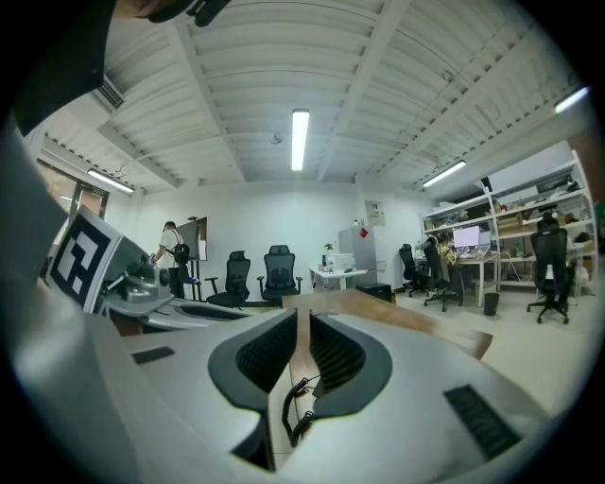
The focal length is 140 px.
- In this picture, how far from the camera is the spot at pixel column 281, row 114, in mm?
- Close to 1496 mm.
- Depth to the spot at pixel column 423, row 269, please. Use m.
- It's about 2.610 m away.
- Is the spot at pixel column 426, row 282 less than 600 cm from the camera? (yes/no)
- yes
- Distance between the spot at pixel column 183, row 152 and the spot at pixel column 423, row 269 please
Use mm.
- Straight line: 5346 mm.
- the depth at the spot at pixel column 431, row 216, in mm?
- The spot at pixel column 431, row 216 sits about 2902 mm away.
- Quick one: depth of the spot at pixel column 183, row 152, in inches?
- About 71.5 in.
